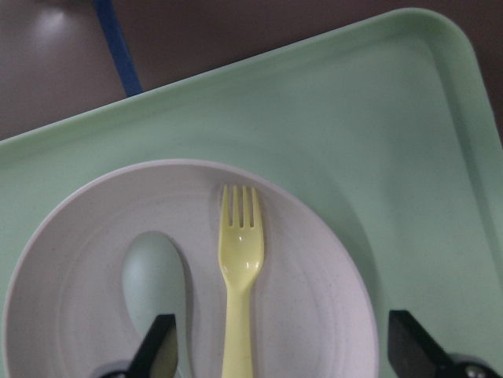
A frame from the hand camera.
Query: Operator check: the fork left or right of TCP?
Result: Pretty sure it's left.
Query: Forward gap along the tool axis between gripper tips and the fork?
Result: 0.040 meters more.
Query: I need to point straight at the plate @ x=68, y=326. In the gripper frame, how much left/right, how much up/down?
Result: Shift 0.119 meters left and 0.026 meters down.
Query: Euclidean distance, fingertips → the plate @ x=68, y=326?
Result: It measures 0.130 meters.
